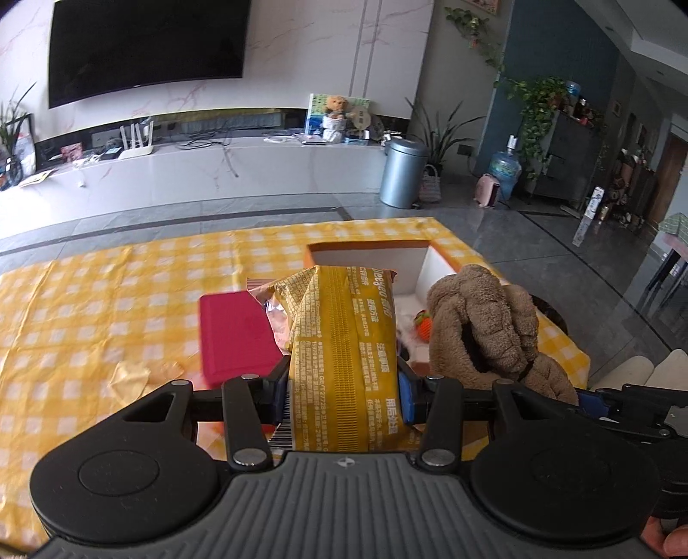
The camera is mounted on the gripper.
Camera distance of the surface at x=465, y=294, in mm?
Around 175 mm.
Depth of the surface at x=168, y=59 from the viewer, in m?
It's about 1.177 m away.
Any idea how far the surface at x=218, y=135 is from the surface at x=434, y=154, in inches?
approx 56.6 in
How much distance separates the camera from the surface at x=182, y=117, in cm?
151.2 cm.
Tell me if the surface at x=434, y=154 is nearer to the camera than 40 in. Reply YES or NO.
NO
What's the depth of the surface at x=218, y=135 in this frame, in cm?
I'd say 166.3 cm.
